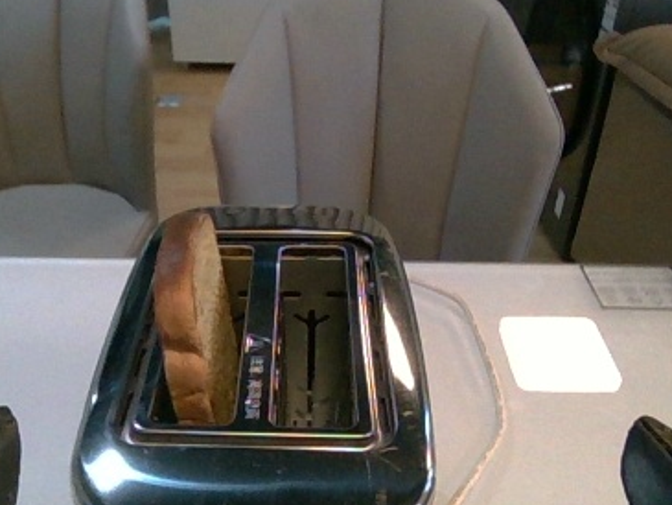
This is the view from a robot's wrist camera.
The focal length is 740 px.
How far apart are the spot at [660, 133] and the toaster at [254, 469] in real space, point to point (meters)? If it isn't there, say None.
1.536
Please give distance of the bread at [192, 314] from the spot at [518, 502]. Measure in meters. If it isn't there, say None.
0.306
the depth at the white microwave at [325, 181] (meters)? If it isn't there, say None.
None
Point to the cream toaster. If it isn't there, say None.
None
